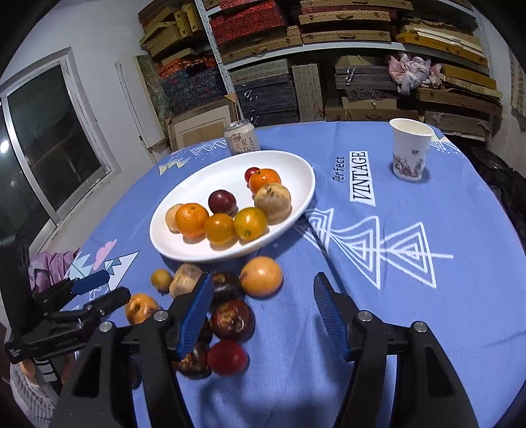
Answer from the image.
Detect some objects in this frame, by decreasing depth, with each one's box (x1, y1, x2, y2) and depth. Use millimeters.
storage box: [230, 59, 290, 85]; 965 mm
white oval plate: [150, 150, 315, 262]; 298 mm
small brown fruit: [165, 204, 183, 233]; 278 mm
yellow-orange tomato: [249, 169, 281, 194]; 272 mm
round orange fruit: [175, 203, 209, 238]; 243 mm
small brown fruit: [254, 183, 292, 224]; 229 mm
yellow-orange tomato: [204, 213, 236, 246]; 224 mm
yellow-orange tomato: [234, 207, 268, 241]; 213 mm
white paper cup: [390, 118, 434, 181]; 199 mm
yellow-orange tomato: [240, 256, 283, 297]; 177 mm
yellow-orange tomato: [125, 293, 161, 325]; 173 mm
dark brown chestnut: [212, 272, 245, 308]; 172 mm
dark brown chestnut: [211, 300, 255, 341]; 157 mm
dark brown chestnut: [198, 317, 213, 345]; 156 mm
dark brown chestnut: [173, 341, 212, 379]; 132 mm
red tomato: [207, 340, 248, 376]; 129 mm

